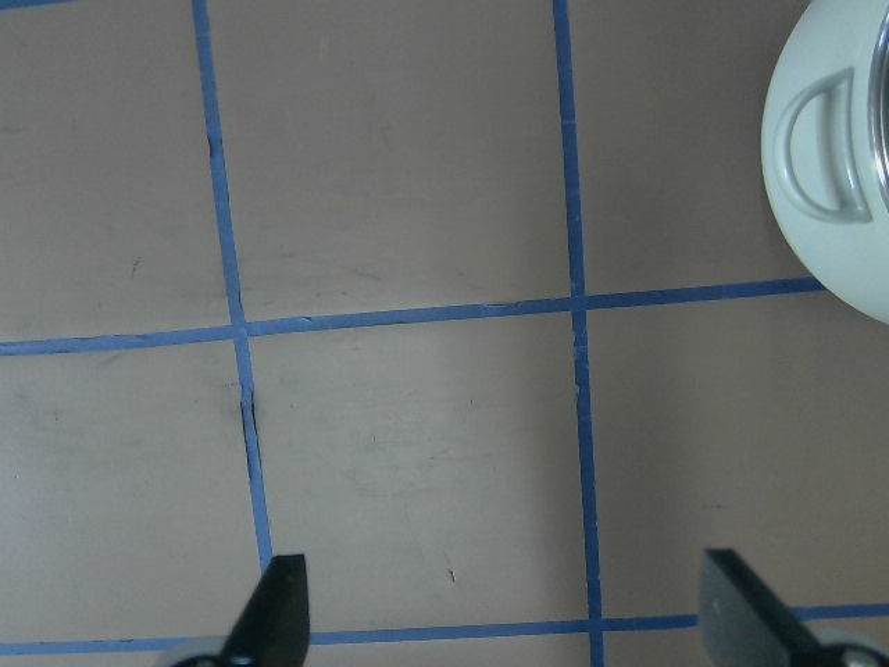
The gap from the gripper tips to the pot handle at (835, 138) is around 0.270 metres.
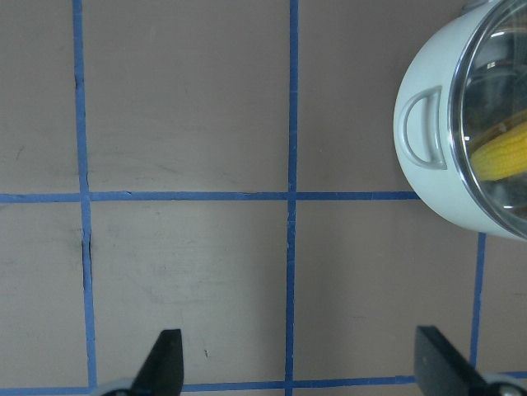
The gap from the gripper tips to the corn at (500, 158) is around 0.322 metres.
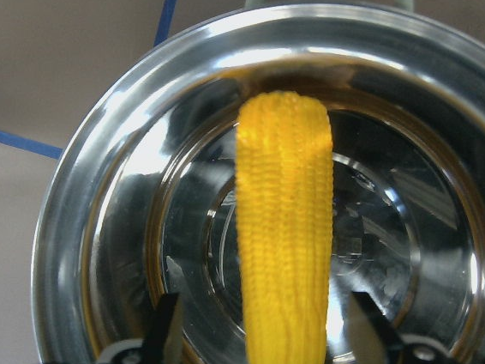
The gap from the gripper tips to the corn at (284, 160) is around 0.062 metres.
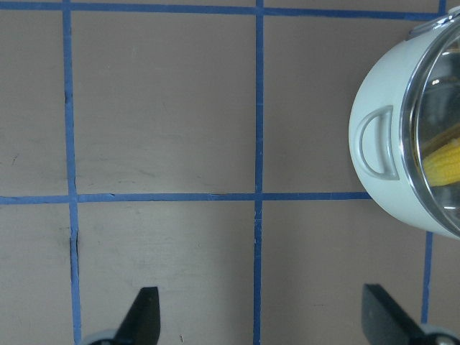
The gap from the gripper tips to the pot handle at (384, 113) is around 0.241 metres.
